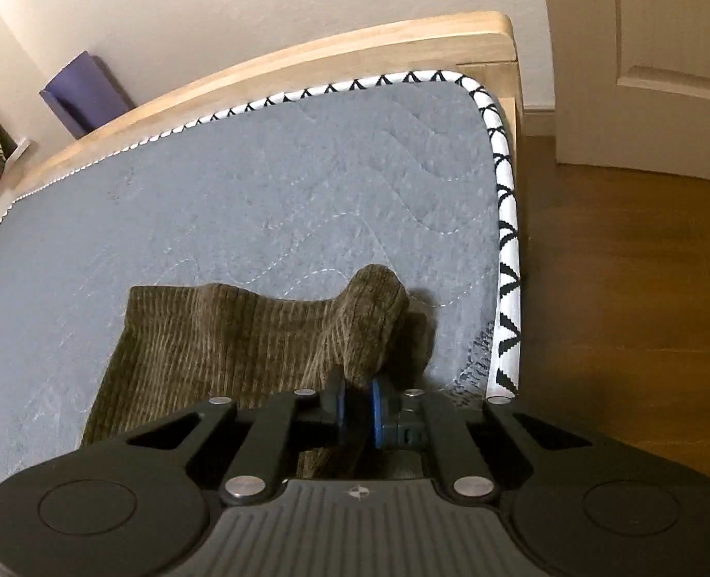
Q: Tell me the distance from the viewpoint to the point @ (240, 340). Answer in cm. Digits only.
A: 19.8
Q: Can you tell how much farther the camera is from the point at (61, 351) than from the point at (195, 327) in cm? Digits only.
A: 12.9
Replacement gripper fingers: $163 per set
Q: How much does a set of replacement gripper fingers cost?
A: $163 per set
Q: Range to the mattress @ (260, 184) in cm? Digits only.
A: 35.3
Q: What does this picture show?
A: It shows a gripper pinching a brown ribbed piece of fabric on a grey quilted pad with black and white edging, with a wooden floor and part of a door at the right.
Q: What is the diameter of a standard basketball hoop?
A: A standard basketball hoop is 18 inches (about 46 cm) across on the inside.
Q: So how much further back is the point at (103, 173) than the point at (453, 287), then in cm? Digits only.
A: 37.4
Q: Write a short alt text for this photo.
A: A black gripper holds a brown ribbed cloth over a grey quilted surface with a wooden frame.
